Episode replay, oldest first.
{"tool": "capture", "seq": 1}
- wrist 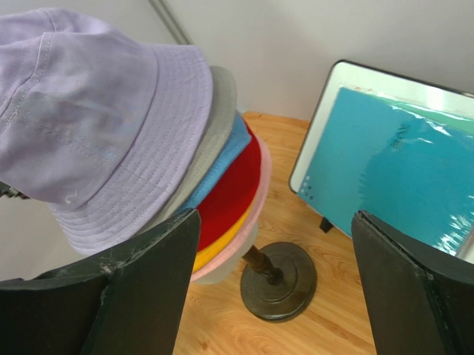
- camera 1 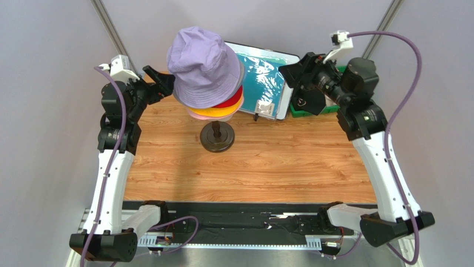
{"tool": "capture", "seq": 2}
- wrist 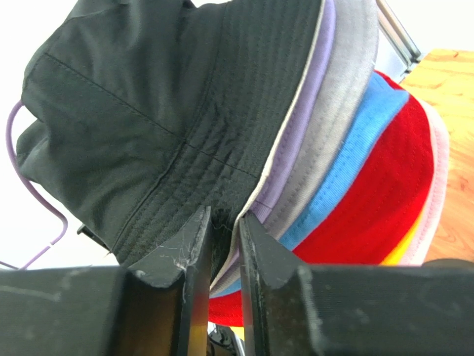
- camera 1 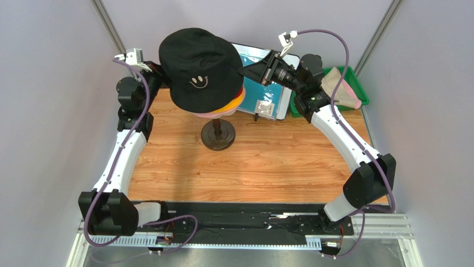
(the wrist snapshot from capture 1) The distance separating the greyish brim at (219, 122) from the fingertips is 6 inches.
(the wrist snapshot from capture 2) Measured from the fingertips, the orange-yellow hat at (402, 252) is 4 inches away.
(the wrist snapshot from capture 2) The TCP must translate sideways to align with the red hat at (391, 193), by 3 inches right.
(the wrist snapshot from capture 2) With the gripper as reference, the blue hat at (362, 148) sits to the right.
